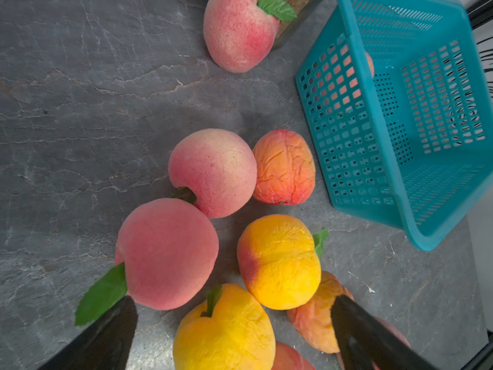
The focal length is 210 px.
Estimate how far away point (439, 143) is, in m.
0.393
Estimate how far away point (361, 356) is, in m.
0.079
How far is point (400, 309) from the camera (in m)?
0.340
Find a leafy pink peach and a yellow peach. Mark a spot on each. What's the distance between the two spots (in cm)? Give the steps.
Leafy pink peach: pixel (166, 253), depth ≈ 12.4 cm
Yellow peach: pixel (224, 330), depth ≈ 14.2 cm
Gap in the image plane ≈ 6.5 cm
Depth gap = 14.2 − 12.4 = 1.8 cm
Distance = √(gap in the image plane² + depth gap²) = √(6.5² + 1.8²) = 6.7 cm
